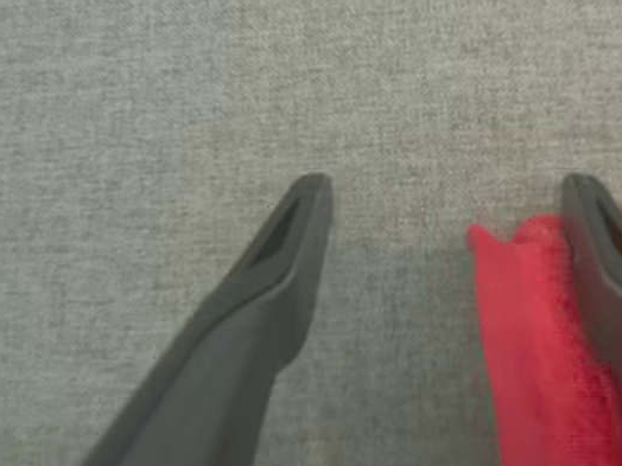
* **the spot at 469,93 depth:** 11 cm
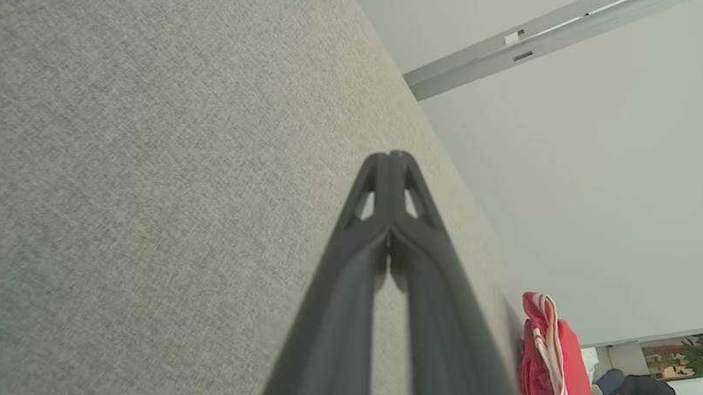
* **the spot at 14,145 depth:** 14 cm
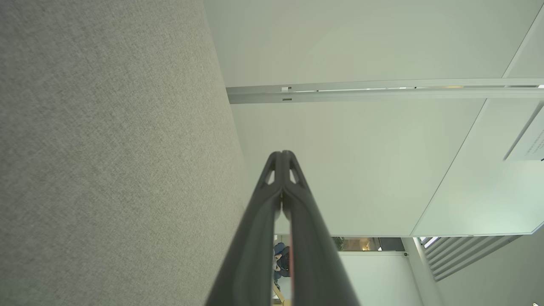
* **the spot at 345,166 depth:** 93 cm
